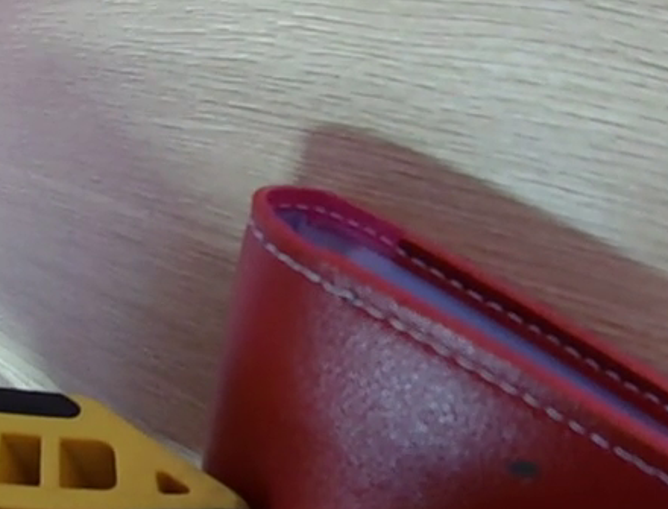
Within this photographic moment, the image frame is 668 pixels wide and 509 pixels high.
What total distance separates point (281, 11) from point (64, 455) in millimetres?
79

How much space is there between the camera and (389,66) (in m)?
0.085

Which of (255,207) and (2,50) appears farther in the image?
(2,50)

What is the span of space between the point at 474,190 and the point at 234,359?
4.3cm

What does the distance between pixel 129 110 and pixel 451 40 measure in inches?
2.58

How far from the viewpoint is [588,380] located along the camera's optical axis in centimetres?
7.3

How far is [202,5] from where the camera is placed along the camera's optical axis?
10.1 cm

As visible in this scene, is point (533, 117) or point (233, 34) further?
point (233, 34)

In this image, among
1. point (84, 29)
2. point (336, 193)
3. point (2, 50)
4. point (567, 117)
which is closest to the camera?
point (567, 117)

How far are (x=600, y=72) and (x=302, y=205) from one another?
4.4 cm

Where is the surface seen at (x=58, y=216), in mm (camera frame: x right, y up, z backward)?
(-64, 10, -138)

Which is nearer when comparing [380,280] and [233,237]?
[380,280]

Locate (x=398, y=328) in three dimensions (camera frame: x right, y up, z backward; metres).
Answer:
(0.008, -0.009, -0.075)

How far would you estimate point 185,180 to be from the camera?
0.112 metres

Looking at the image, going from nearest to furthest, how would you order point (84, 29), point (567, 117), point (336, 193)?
point (567, 117) < point (336, 193) < point (84, 29)

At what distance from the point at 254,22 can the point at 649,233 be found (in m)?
0.066

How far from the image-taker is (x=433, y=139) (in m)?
0.084

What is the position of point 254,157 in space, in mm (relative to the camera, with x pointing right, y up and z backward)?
(-13, 16, -102)

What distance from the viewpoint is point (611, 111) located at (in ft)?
0.230

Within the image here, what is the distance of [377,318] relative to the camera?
0.076 m

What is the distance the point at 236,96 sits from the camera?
10.1cm

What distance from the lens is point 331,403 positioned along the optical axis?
0.275 feet
